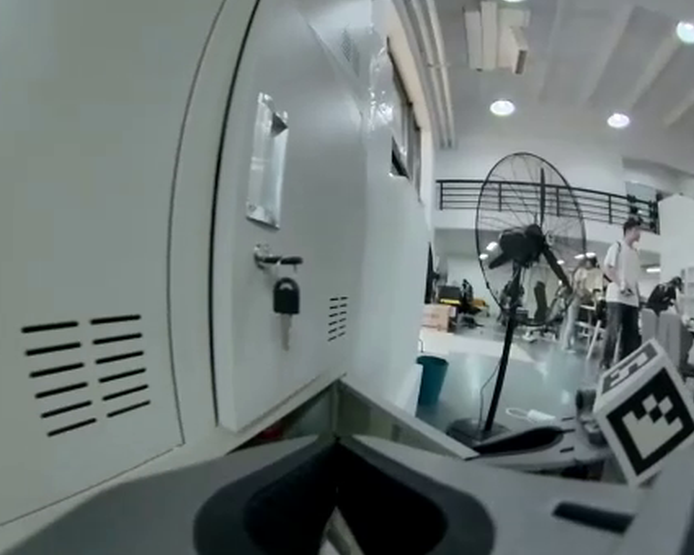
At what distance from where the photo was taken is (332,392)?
1.287 ft

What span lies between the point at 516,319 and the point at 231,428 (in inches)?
50.46

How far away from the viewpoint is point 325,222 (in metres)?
0.296

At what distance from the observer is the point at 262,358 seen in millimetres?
191

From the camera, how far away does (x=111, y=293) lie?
0.333 ft

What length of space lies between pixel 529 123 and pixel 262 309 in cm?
658.8

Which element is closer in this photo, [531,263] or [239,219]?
[239,219]

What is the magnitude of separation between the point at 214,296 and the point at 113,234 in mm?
79

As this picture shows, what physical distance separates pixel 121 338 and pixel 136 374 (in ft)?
0.080

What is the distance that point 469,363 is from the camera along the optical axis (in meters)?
2.434

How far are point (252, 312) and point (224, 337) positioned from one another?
0.095ft

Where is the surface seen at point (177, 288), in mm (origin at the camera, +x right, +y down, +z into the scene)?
(-110, 4, 141)

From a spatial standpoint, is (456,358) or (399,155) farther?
(399,155)

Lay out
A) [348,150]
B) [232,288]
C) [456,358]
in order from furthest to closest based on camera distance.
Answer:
[456,358] → [348,150] → [232,288]

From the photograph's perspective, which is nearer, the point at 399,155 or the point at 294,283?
the point at 294,283

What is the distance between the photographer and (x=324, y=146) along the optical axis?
0.280 meters

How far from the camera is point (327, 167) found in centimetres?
29.1

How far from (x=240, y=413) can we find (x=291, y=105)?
28.0 cm

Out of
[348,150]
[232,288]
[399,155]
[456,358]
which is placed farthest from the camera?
[399,155]

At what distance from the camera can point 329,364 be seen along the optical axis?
1.066 feet

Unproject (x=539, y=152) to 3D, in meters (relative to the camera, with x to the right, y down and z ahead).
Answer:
(4.063, -2.784, 4.331)

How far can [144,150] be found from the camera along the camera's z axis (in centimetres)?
11.3

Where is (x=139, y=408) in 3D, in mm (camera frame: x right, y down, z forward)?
(-128, 77, 109)
